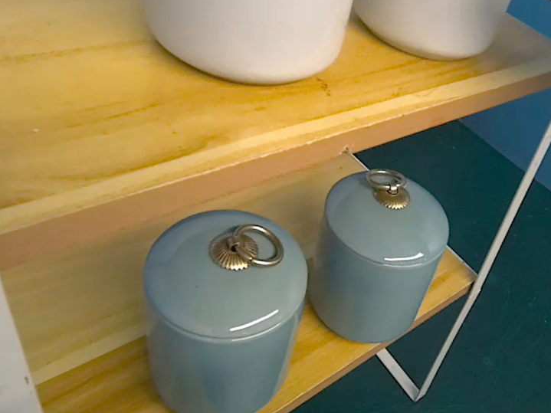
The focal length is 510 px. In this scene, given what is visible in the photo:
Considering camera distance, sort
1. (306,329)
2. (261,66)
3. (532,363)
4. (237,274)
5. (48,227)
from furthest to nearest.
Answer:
(532,363) → (306,329) → (237,274) → (261,66) → (48,227)

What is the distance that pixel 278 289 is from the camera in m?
0.24

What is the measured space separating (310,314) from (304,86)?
175 millimetres

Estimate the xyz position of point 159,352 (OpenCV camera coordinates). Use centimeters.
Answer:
(-4.9, 6.1, 25.4)

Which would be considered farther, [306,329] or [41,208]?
[306,329]

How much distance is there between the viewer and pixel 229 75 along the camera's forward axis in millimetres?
179

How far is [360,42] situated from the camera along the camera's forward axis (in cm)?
22.0

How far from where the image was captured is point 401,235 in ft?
0.88

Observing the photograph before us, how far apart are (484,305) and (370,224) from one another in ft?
1.12

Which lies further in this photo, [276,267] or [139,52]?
[276,267]

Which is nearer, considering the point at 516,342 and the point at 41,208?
the point at 41,208

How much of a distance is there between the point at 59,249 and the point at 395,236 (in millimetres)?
173

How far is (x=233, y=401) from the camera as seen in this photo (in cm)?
26.2

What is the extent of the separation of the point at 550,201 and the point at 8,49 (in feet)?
2.26

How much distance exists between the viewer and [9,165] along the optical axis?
5.71 inches

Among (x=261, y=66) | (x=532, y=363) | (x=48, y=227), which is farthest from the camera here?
(x=532, y=363)

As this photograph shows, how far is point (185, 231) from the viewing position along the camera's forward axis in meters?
0.25

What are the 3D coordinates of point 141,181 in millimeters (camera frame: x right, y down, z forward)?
(-33, -6, 146)

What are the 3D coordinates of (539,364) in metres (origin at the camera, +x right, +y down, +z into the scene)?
(0.275, 0.155, 0.499)

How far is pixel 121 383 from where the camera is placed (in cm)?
29.4

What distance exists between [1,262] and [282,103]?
90mm

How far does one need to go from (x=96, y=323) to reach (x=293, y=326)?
12.5 centimetres

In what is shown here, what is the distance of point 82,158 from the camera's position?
0.15 meters
